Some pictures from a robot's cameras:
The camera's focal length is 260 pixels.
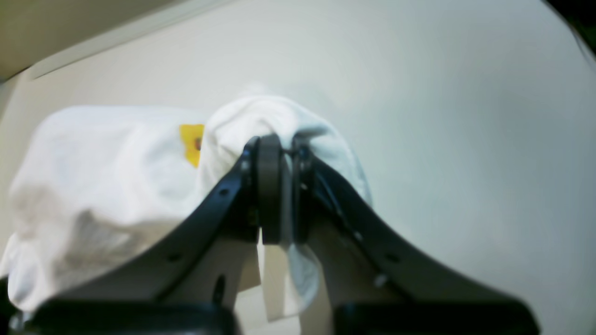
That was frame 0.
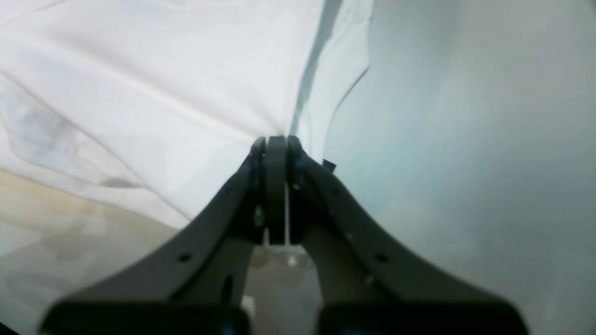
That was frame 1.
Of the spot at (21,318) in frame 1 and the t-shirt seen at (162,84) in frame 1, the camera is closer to the t-shirt seen at (162,84) in frame 1.
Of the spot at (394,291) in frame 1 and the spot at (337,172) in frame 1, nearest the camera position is the spot at (394,291) in frame 1.
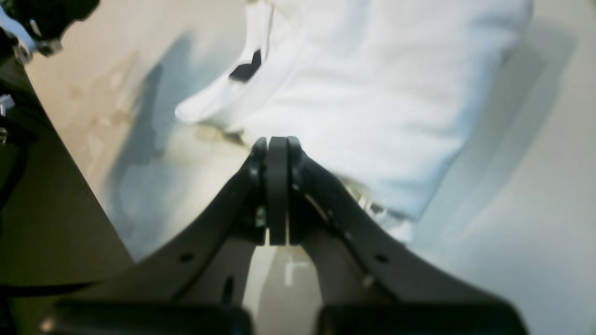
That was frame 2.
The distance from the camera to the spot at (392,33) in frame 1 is 15.5cm.
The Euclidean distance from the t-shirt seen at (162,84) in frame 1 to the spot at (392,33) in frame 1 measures 14.1cm.
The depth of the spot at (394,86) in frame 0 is 30.5cm.
